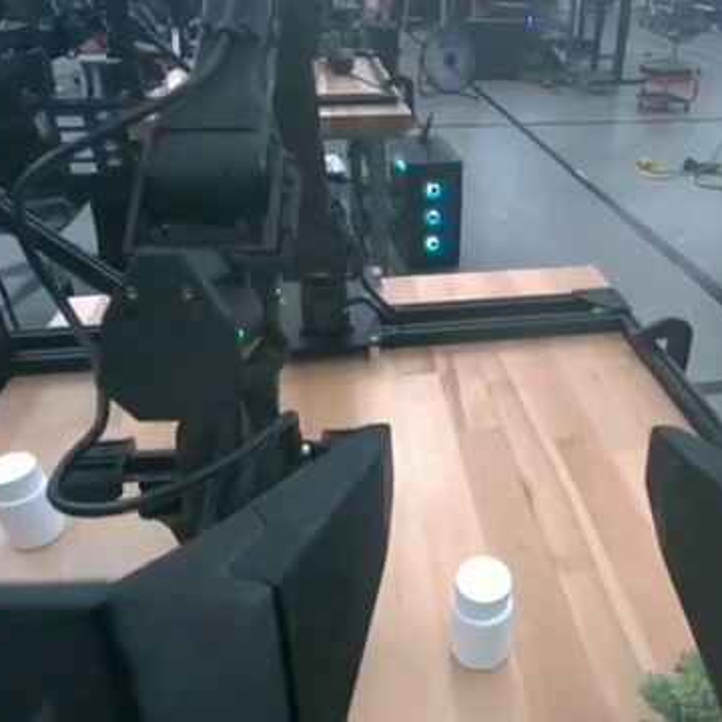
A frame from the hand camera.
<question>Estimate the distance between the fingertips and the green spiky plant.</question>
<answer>0.280 m.</answer>
